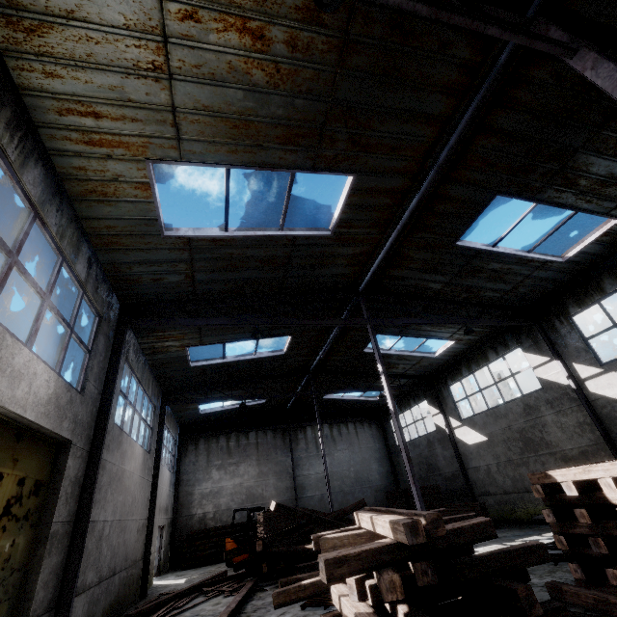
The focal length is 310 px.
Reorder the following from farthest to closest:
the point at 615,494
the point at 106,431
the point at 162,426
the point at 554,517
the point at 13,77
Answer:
the point at 162,426 → the point at 106,431 → the point at 554,517 → the point at 615,494 → the point at 13,77

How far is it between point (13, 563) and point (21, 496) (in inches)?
37.4

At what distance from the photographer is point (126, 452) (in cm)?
994

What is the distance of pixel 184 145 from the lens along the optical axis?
579 cm

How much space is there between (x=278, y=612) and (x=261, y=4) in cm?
1225

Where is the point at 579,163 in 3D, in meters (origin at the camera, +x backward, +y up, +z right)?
(-7.73, 3.64, 6.80)

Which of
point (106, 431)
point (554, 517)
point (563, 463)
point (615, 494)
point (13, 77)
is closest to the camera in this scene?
point (13, 77)

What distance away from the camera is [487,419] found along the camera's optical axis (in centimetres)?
1577

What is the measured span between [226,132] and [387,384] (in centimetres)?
804

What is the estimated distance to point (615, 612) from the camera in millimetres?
4789

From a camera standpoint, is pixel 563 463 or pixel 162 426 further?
pixel 162 426

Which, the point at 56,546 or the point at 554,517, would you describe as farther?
the point at 554,517

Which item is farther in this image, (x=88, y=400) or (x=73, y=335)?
(x=88, y=400)

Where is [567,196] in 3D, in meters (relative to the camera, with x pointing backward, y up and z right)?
(-8.55, 3.11, 7.18)

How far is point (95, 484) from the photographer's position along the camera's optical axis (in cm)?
688

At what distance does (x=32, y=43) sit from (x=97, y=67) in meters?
0.74

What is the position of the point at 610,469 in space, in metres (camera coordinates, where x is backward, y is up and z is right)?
(-5.66, -2.94, 5.54)

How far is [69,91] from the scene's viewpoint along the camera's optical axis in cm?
472

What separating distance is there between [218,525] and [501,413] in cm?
1822

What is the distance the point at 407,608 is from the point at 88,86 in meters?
8.55

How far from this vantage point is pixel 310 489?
22141mm

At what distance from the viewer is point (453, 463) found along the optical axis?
18.0 metres

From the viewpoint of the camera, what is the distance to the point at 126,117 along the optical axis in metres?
5.19
